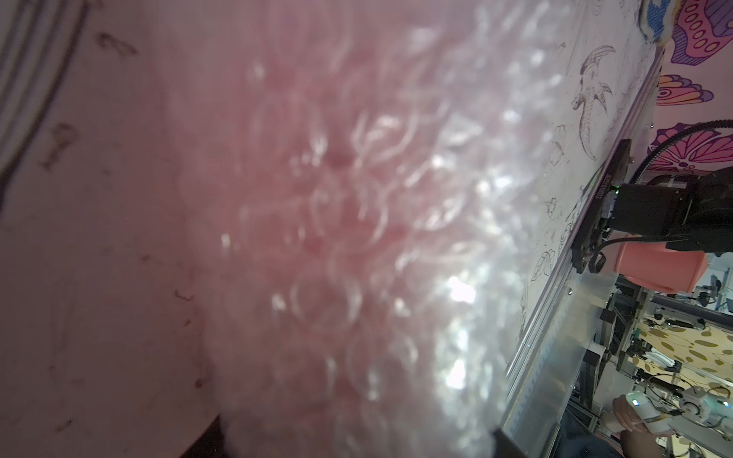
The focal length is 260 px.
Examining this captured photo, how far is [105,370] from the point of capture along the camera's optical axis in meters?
0.063

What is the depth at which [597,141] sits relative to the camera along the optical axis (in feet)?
0.962

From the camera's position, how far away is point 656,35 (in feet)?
1.188

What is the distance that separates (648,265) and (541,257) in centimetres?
24.0

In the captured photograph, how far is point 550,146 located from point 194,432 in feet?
0.894

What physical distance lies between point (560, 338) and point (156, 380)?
548 millimetres

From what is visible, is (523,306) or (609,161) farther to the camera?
(609,161)

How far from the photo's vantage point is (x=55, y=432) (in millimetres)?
60

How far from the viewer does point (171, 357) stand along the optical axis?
7.2 cm

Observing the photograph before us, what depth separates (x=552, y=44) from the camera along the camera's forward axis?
0.171m

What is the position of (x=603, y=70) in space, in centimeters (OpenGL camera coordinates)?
(23.6, 13.9, -24.6)

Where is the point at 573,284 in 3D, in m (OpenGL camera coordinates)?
(0.333, -0.087, -0.394)

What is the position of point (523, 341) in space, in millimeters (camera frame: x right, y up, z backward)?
(189, -125, -292)

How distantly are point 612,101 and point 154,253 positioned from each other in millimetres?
434

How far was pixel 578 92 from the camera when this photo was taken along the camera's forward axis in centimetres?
21.8

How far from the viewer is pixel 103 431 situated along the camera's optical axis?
2.58 inches

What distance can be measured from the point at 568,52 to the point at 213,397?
0.284 metres

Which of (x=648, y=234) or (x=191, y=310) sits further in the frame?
(x=648, y=234)

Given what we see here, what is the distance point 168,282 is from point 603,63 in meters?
0.367

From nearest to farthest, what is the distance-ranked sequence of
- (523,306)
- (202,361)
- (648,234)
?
(202,361), (523,306), (648,234)

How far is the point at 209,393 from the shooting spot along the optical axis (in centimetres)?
8.0

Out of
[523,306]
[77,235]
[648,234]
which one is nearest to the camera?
[77,235]
